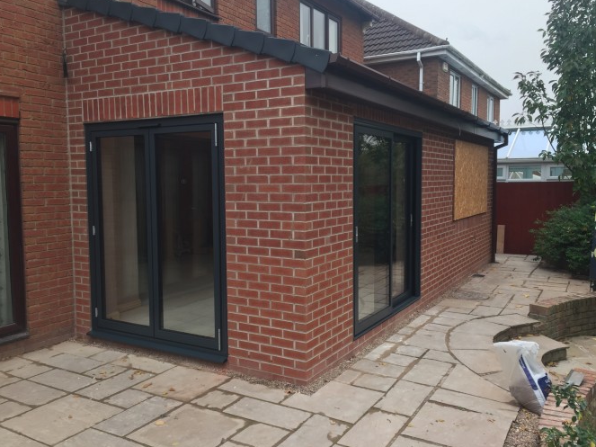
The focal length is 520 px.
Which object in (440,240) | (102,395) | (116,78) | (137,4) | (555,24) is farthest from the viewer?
(555,24)

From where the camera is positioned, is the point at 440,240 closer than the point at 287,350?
No

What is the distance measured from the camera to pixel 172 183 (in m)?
4.88

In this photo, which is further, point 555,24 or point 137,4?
point 555,24

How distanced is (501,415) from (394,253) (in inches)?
108

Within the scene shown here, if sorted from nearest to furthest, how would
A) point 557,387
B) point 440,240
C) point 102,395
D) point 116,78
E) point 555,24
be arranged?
point 557,387, point 102,395, point 116,78, point 440,240, point 555,24

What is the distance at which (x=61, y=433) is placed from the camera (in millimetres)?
3432

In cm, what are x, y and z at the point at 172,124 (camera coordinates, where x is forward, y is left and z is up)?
(469, 114, 90)

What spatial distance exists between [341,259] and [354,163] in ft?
3.04

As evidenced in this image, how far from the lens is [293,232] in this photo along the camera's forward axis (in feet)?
13.5

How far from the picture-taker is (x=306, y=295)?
413 cm

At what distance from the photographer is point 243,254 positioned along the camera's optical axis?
438 cm

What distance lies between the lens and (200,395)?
13.2 feet

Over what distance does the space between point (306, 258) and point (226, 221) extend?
828 mm

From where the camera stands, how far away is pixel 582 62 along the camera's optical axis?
9562 mm

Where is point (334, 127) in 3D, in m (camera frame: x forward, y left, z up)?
(4.48, -0.32, 0.83)

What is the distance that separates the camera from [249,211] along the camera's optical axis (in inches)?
170

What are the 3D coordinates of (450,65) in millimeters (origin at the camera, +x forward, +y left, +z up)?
(16365, -4824, 4995)

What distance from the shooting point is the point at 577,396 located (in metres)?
3.48

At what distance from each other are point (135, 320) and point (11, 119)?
224 cm

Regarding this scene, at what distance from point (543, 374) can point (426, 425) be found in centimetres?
105

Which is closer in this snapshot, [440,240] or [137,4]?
[137,4]

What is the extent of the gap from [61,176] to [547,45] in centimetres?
939
